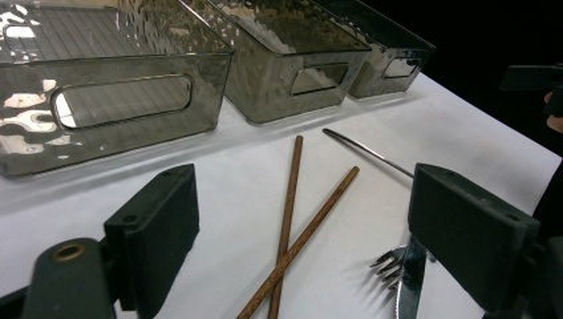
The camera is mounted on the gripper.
less depth (the chopsticks at x=286, y=225 vs the spot at x=425, y=43) = The chopsticks at x=286, y=225.
straight-line distance the chopsticks at x=286, y=225 to the spot at x=428, y=218 = 13.0 centimetres.
camera depth of the spot at x=498, y=306 = 6.5 centimetres.
which nearer the spot at x=25, y=49 vs the spot at x=53, y=305 = The spot at x=53, y=305.
lens-to-spot at x=258, y=246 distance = 19.0 centimetres.
the spot at x=425, y=43 to the spot at x=23, y=106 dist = 47.5 centimetres.
viewer distance to the spot at x=23, y=106 = 14.8 centimetres.
